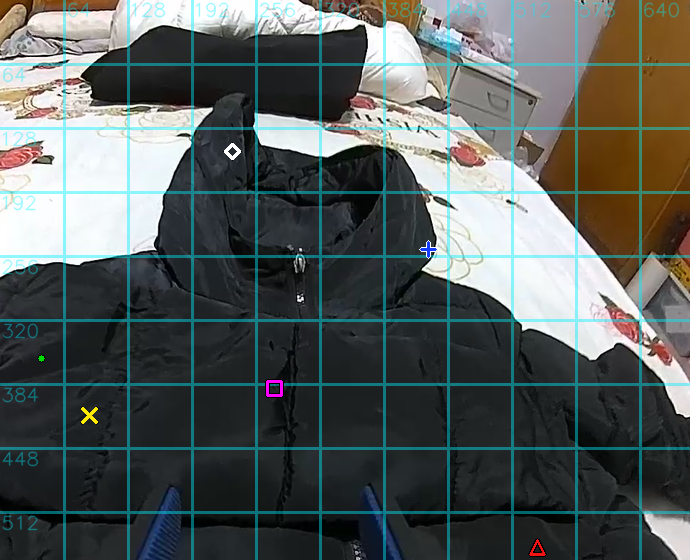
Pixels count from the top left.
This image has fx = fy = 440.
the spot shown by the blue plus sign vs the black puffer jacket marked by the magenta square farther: the spot shown by the blue plus sign
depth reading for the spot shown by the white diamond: 40.9cm
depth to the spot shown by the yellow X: 18.2cm
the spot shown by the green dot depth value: 19.4cm
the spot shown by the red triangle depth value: 20.0cm
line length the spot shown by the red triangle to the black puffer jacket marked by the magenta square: 18.0cm
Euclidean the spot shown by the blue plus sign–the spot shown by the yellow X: 31.9cm
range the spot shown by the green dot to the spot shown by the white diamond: 27.8cm
